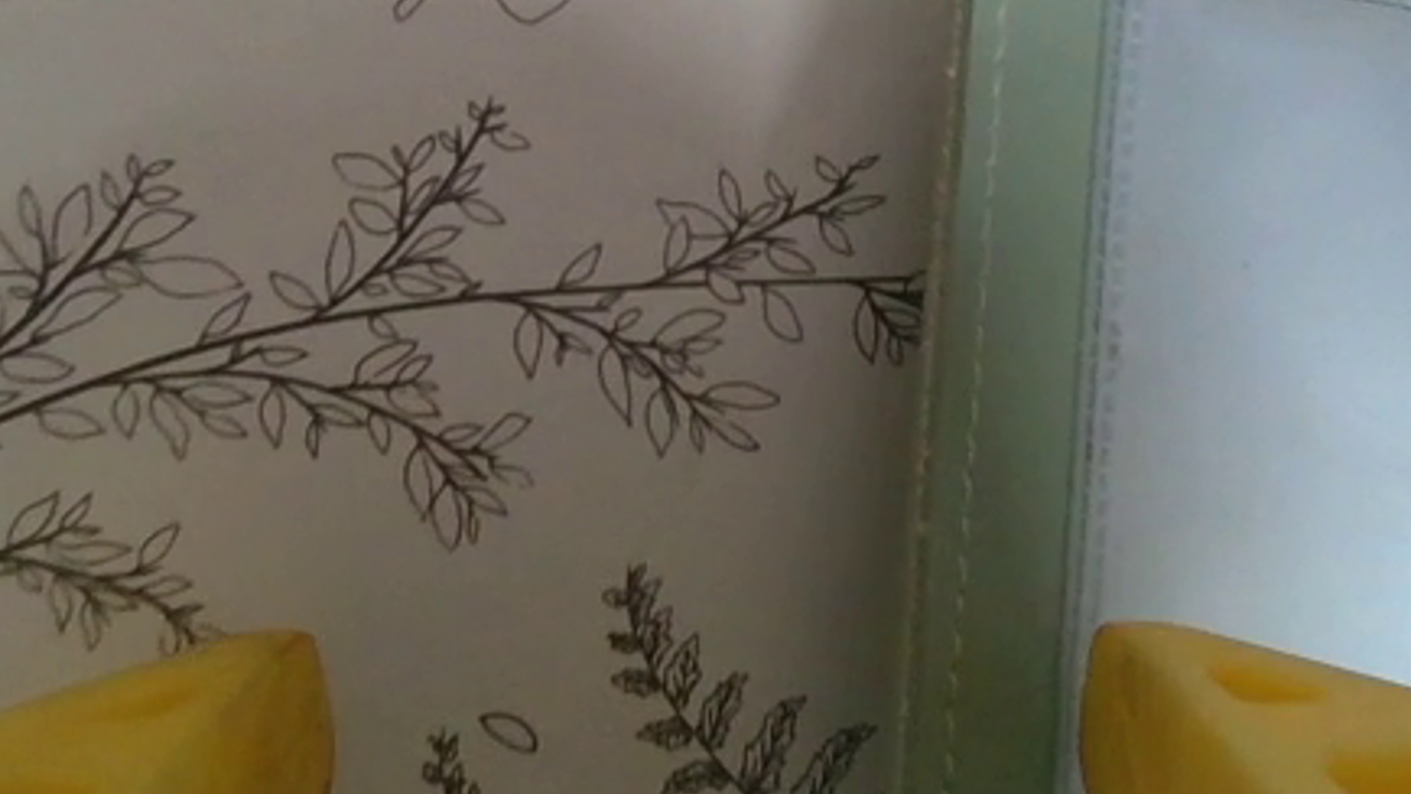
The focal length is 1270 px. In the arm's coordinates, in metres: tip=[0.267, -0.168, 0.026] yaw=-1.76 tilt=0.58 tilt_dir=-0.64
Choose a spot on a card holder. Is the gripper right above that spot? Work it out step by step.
Card holder: at (1328, 418)
Where the gripper would land: (669, 642)
Error right in the image ≈ 0.059 m
Error up in the image ≈ 0.017 m
Image right, in the arm's axes = (cos(yaw), sin(yaw)) = (cos(-1.76), sin(-1.76)) = (-0.188, -0.982)
Image up, in the arm's axes = (-sin(yaw), cos(yaw)) = (0.982, -0.188)
Move = error right × image right + error up × image up = 0.059 × (-0.188, -0.982) + 0.017 × (0.982, -0.188) = (0.006, -0.061) m
Goal = tip + move = (0.267, -0.168) + (0.006, -0.061) = (0.273, -0.229) m
Length of the move = √(0.006² + (-0.061)²) = 0.061 m
Lined up (within 0.02 m)? 0.061 ≥ 0.02, so no
